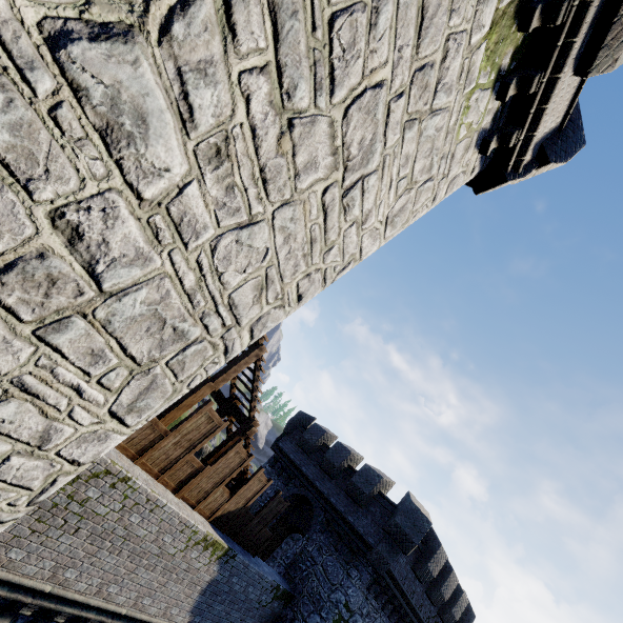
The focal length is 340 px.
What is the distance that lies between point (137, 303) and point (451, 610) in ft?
78.4

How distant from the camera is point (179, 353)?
13.8 ft

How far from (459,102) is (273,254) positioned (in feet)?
13.1

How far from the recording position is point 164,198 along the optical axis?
9.71 feet

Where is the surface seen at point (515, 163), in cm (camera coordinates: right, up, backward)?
(459, 335, -747)

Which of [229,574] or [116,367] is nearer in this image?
[116,367]

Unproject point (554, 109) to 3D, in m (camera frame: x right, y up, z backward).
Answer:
(5.19, 4.32, -7.05)

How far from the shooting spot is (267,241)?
4138mm

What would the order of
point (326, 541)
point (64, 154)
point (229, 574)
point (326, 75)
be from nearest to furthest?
point (64, 154) < point (326, 75) < point (229, 574) < point (326, 541)

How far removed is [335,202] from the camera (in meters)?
4.59

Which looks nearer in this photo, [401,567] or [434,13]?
[434,13]

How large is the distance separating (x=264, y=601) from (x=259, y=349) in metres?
11.2

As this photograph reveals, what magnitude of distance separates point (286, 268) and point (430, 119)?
318cm

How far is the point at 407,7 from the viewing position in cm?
356

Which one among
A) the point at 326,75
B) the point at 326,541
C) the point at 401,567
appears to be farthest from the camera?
the point at 326,541

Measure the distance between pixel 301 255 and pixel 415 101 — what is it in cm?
261

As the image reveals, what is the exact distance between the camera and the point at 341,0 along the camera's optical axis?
301 centimetres

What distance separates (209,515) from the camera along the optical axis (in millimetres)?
10710

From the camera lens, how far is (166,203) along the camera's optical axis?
300 centimetres

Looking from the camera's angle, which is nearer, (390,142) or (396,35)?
(396,35)

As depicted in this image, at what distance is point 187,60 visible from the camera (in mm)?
2478

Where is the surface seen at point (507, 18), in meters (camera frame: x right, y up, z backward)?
(2.93, 4.39, -4.90)

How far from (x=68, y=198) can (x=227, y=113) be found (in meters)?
1.45
